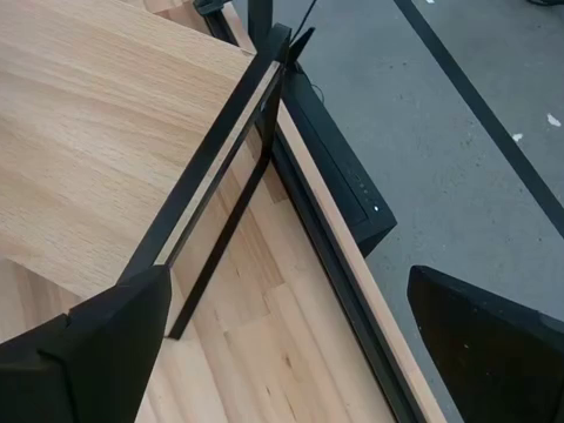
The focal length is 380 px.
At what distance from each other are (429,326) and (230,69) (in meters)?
0.223

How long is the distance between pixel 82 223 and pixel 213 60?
142 millimetres

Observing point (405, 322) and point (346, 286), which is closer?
point (346, 286)

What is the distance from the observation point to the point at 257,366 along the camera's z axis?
1.107ft

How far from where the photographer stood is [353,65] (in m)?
1.503

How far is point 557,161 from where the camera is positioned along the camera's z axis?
142.1 centimetres

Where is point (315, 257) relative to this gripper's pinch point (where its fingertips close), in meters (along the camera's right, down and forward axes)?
(0.028, 0.026, 0.266)

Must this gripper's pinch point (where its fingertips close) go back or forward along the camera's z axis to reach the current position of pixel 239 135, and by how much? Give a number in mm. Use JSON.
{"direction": "forward", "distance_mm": 133}

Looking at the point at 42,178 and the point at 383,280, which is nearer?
the point at 42,178

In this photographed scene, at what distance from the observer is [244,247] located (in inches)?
14.72

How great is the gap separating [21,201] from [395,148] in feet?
4.296

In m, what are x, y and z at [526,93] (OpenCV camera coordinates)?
(0.935, -0.452, 1.517)

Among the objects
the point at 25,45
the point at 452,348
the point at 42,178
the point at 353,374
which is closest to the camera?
the point at 452,348

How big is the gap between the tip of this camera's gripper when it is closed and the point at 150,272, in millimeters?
40

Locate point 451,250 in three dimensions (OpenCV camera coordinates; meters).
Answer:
(0.547, 0.128, 1.272)

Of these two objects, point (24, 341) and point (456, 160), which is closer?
point (24, 341)

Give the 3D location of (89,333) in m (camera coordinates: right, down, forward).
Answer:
(-0.034, 0.021, 0.064)

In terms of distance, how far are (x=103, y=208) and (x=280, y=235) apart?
189 millimetres

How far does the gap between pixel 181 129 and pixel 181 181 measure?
66mm

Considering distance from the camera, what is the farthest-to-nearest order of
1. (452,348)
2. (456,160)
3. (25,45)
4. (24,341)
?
(456,160) → (25,45) → (452,348) → (24,341)

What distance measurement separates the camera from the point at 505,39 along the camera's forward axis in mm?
1604

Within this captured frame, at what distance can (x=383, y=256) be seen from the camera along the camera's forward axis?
1246 mm

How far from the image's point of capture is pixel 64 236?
219mm

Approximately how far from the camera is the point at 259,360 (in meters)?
0.339

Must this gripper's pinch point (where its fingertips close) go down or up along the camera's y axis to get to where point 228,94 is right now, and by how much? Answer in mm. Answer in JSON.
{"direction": "up", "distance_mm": 98}

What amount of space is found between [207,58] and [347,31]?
4.822 ft

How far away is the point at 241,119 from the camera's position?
0.726 ft
